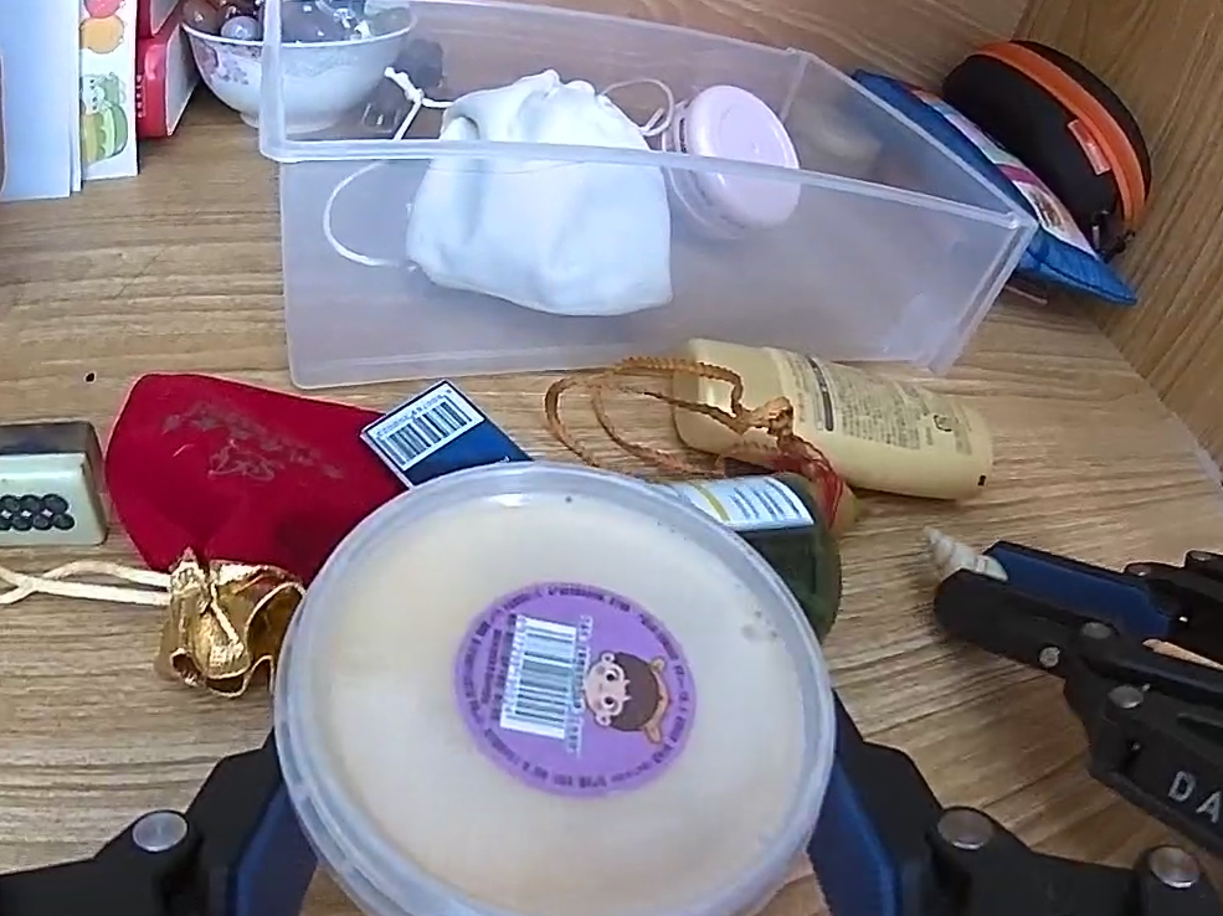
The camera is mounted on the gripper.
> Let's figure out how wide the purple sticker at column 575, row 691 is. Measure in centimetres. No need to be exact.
3
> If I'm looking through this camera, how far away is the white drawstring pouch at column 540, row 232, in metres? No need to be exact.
0.18
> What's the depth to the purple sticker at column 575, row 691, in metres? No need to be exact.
0.09
